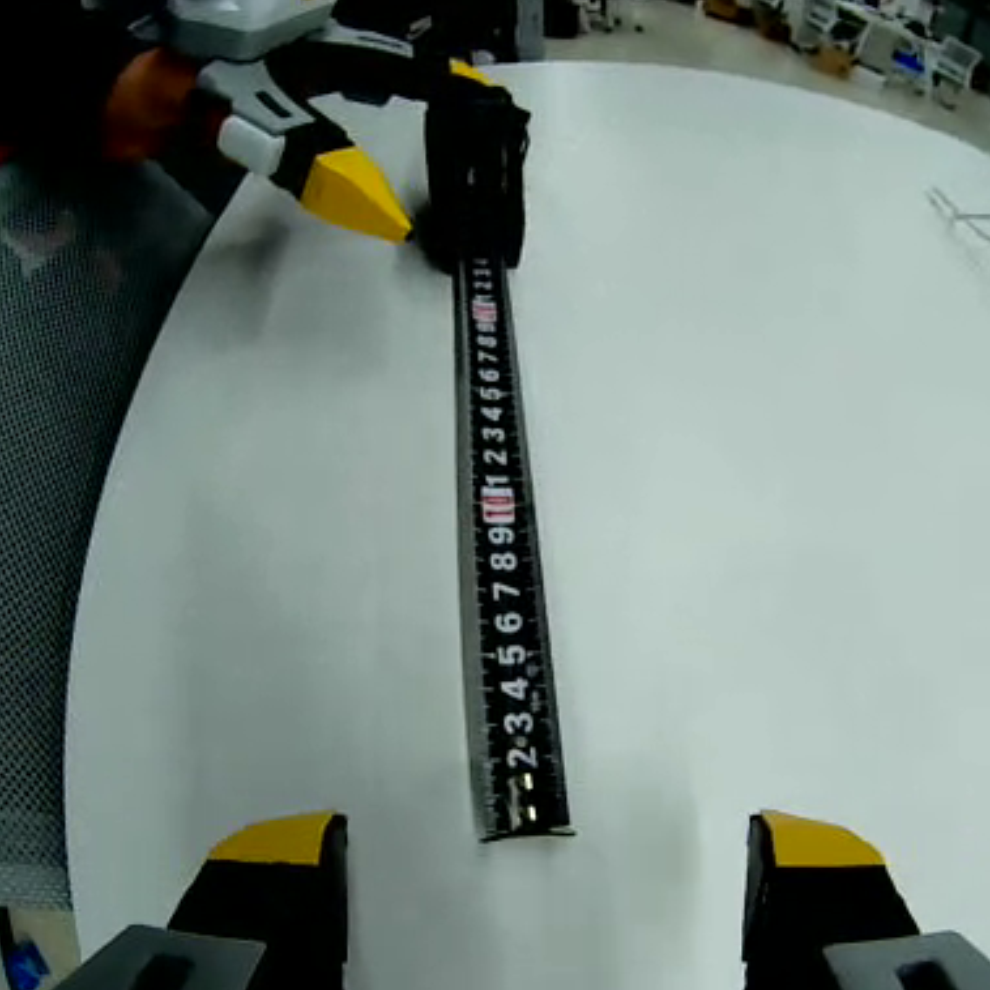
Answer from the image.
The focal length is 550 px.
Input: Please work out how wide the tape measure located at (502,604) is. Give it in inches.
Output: 1.0 in
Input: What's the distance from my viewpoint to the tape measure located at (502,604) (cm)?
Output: 16.9 cm
